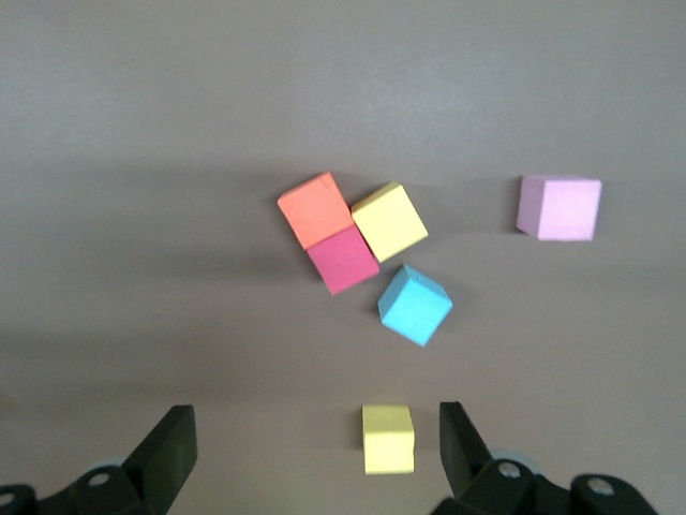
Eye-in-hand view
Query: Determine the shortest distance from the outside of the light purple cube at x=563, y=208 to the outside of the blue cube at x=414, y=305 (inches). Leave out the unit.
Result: 4
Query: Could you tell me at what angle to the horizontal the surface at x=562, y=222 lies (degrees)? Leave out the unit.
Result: 1
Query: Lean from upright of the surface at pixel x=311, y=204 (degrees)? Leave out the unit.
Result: 89
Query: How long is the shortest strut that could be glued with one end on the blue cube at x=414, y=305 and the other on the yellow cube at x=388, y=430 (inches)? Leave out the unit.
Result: 5
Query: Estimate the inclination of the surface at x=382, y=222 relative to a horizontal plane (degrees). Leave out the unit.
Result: 0
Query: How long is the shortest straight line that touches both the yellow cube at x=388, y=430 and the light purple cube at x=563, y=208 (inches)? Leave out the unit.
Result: 11
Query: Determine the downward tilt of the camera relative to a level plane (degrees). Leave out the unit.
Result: 74
